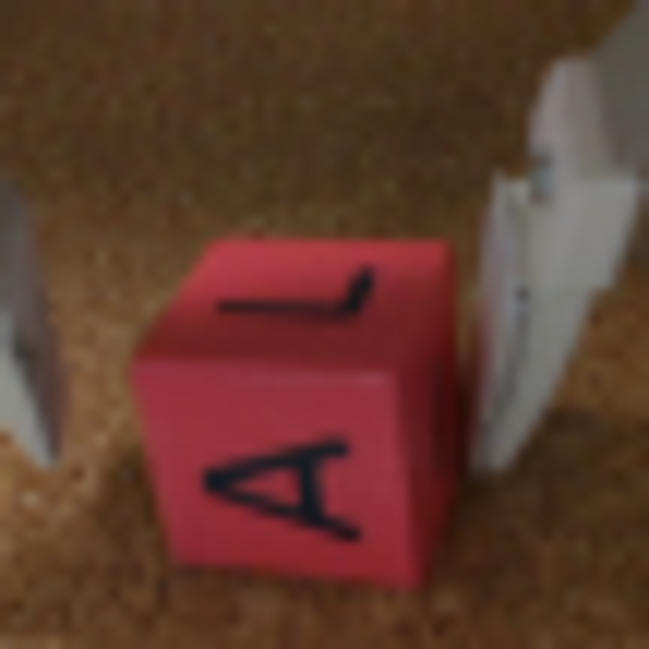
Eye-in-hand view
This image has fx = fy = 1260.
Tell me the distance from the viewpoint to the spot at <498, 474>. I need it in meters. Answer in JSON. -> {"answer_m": 0.191}
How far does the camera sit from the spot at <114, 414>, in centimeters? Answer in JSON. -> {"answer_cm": 21.9}
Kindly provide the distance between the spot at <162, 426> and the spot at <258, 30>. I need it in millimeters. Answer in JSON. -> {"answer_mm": 246}
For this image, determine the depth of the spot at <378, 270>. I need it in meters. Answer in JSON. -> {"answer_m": 0.177}
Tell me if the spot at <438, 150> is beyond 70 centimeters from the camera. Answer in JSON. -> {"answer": false}
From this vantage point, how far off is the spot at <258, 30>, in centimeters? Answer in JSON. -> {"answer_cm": 39.1}
